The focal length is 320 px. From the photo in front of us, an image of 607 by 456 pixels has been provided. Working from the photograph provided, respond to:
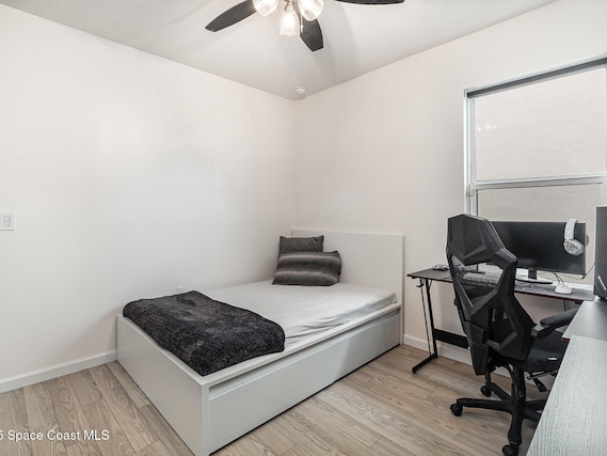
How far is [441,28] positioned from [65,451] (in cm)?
357

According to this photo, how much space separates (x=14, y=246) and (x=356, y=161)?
288 centimetres

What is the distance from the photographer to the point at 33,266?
7.45 feet

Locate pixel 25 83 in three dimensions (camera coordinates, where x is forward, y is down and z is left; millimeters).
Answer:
(2221, -993, 1920)

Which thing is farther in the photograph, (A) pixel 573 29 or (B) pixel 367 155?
(B) pixel 367 155

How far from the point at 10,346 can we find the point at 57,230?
833 mm

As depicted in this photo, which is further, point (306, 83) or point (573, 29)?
point (306, 83)

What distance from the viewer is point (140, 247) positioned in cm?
274

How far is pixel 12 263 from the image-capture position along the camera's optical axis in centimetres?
220

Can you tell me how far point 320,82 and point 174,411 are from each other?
3159 millimetres

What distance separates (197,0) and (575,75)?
2.59 metres

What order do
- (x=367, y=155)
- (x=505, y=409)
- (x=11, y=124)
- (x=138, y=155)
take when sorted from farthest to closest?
(x=367, y=155)
(x=138, y=155)
(x=11, y=124)
(x=505, y=409)

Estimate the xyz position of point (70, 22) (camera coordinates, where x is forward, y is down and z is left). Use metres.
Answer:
(2.34, -1.49, 1.69)

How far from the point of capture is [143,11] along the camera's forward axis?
2.21 metres

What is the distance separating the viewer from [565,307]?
2.14m

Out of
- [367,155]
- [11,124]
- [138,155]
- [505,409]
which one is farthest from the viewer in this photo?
[367,155]

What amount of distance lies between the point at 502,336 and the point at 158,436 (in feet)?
6.26

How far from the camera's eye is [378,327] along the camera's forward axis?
8.76 ft

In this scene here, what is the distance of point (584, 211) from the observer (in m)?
2.14

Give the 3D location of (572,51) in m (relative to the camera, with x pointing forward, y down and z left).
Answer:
(2.09, -1.16, -1.76)

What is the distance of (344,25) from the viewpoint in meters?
2.37

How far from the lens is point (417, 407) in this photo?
201cm

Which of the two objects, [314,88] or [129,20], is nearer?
[129,20]
